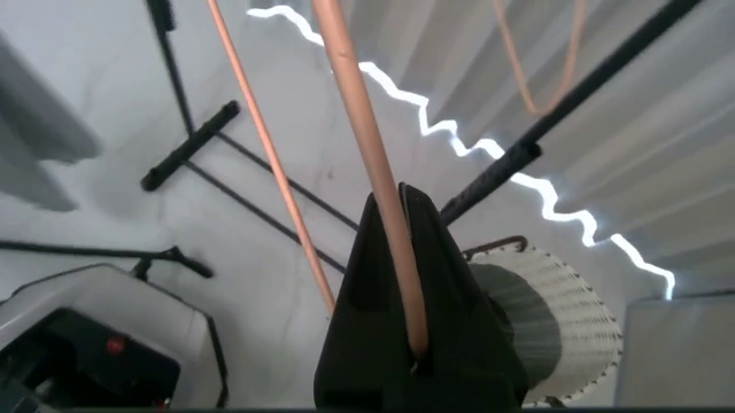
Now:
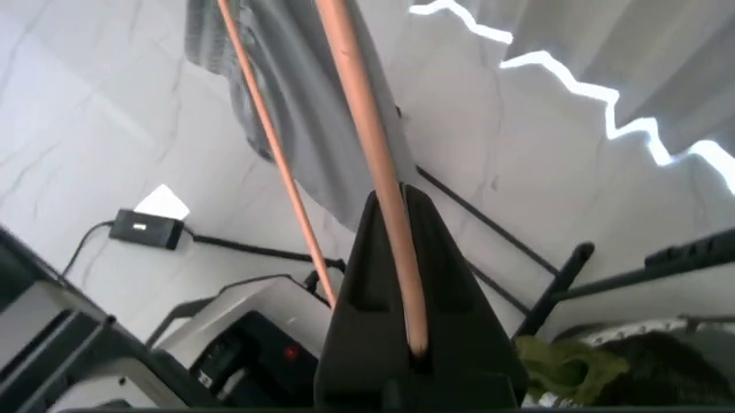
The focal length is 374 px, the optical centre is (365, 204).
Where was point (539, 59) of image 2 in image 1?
[365, 68]
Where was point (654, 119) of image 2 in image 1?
[454, 121]
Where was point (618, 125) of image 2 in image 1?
[429, 125]
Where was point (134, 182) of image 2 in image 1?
out of view
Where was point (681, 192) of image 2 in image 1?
[474, 178]
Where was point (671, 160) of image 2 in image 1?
[466, 152]
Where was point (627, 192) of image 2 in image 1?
[437, 179]
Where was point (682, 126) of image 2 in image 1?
[471, 126]
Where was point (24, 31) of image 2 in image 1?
out of view
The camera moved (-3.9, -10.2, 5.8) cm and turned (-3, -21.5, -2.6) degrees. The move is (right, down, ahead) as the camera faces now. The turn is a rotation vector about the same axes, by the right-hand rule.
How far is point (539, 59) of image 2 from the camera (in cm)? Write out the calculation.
Same point in image 1: (365, 68)
Lens distortion: small
With the camera's turn undone = (365, 68) rotated by (3, 21.5, 2.6) degrees = (522, 37)
Shift in y = 37 - 59 = -22 px
Pixels from centre = 37 - 204 = -167 px
Depth = (focal length * move down - pixels from centre * move ahead) / shift = (374 * (-10.2) - (-167) * 5.8) / (-22) = (-3814.8 - (-968.6)) / (-22) = -2846.2 / (-22) = 129.4 cm
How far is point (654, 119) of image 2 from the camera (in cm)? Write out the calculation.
Same point in image 1: (454, 121)
Lens distortion: small
With the camera's turn undone = (454, 121) rotated by (3, 21.5, 2.6) degrees = (634, 91)
Shift in y = 91 - 119 = -28 px
Pixels from centre = 91 - 204 = -113 px
Depth = (focal length * move down - pixels from centre * move ahead) / shift = (374 * (-10.2) - (-113) * 5.8) / (-28) = (-3814.8 - (-655.4)) / (-28) = -3159.4 / (-28) = 112.8 cm
